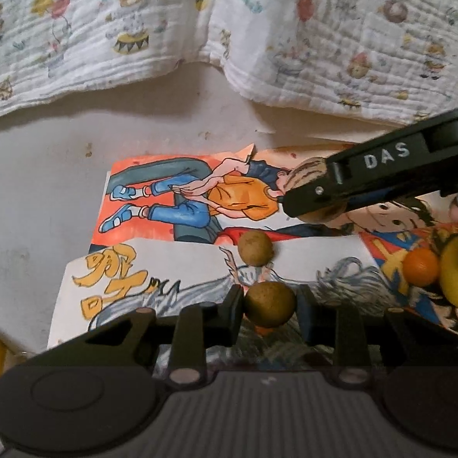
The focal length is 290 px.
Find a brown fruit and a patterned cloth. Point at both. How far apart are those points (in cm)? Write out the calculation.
Brown fruit: at (270, 304), depth ≈ 13.2 cm
Patterned cloth: at (367, 35), depth ≈ 25.8 cm
Gap across the image ≈ 26.8 cm
Depth gap = 25.8 − 13.2 = 12.6 cm
Total distance = √(gap across the image² + depth gap²) = √(26.8² + 12.6²) = 29.6 cm
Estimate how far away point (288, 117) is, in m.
0.307
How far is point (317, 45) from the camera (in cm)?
24.1
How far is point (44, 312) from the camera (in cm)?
43.8
